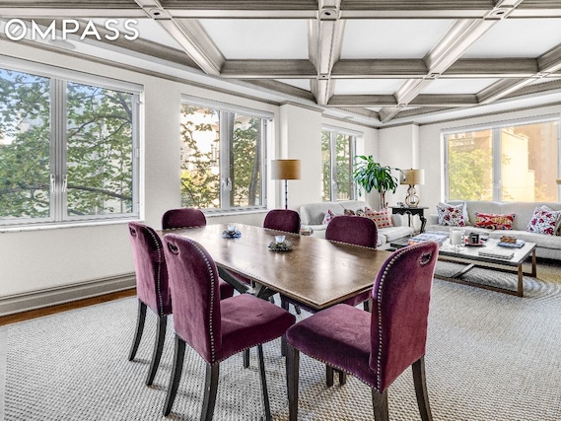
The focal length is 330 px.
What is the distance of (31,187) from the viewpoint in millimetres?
3215

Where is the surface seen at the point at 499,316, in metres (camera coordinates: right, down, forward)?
(1.94, 0.94, 2.98)

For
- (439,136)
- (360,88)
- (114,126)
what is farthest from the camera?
(439,136)

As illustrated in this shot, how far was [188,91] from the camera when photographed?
427 cm

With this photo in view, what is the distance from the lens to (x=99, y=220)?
3645 millimetres

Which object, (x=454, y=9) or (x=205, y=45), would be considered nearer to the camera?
(x=454, y=9)

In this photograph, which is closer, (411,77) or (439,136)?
(411,77)

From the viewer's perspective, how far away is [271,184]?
5.35m

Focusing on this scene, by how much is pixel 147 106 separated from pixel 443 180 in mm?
5667

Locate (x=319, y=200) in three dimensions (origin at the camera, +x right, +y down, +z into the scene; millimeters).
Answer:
(686, -171, 5836)

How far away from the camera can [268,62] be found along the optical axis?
3.92m

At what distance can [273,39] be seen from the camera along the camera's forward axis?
3.37 m

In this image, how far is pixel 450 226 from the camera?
18.7 ft

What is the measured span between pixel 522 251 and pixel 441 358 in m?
2.14

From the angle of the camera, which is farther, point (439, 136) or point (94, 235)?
point (439, 136)

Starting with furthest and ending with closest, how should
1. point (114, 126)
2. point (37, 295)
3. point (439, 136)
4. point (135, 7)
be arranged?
point (439, 136), point (114, 126), point (37, 295), point (135, 7)

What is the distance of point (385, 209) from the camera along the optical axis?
231 inches

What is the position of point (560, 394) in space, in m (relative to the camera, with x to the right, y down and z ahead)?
(1.60, 1.06, 1.93)

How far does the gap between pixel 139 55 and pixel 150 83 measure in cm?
48

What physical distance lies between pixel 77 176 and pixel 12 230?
78 centimetres

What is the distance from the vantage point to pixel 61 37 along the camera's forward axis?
3.02m

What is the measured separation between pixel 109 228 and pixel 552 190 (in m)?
6.58

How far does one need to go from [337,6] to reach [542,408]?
2.85m
